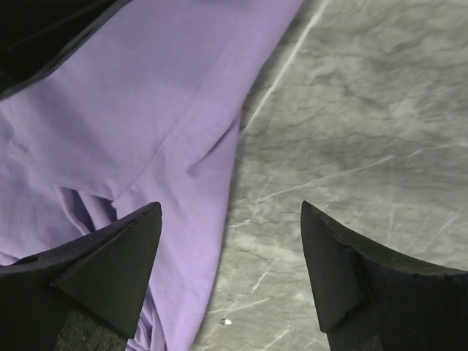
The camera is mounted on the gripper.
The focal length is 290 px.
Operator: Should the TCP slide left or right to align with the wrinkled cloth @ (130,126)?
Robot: left
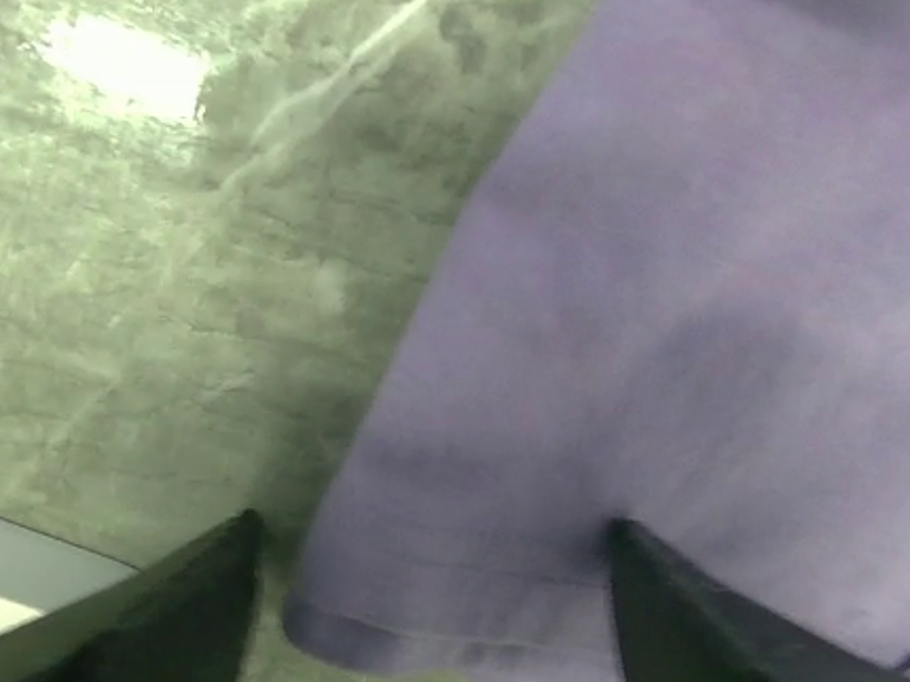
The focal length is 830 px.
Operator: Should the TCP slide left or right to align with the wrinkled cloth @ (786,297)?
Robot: right
